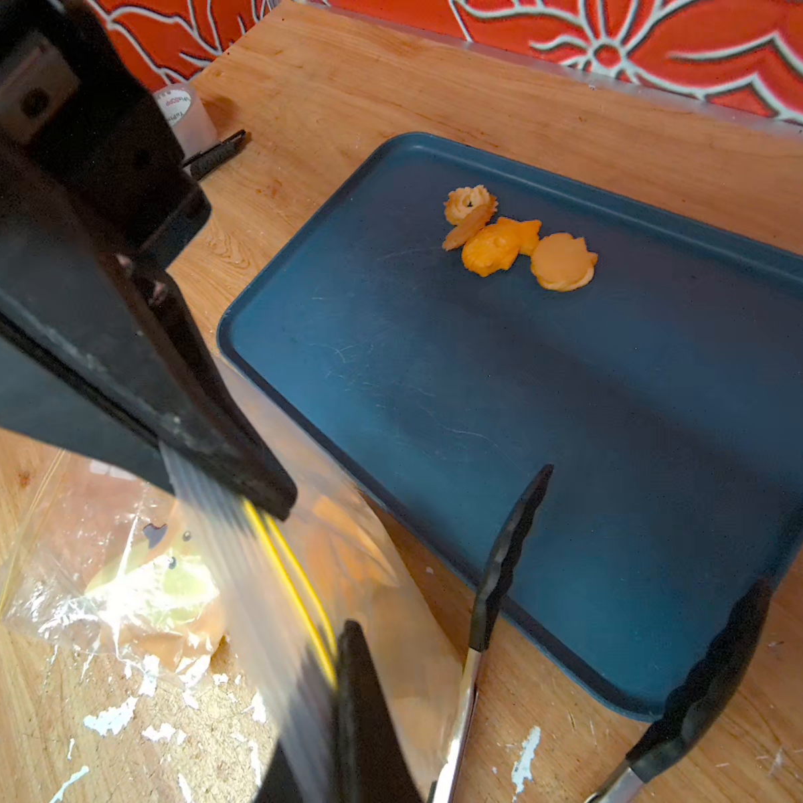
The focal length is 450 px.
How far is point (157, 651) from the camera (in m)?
0.296
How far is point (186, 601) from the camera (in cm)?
30.5
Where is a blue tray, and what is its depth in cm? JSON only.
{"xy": [612, 430], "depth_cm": 27.0}
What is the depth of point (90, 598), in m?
0.324
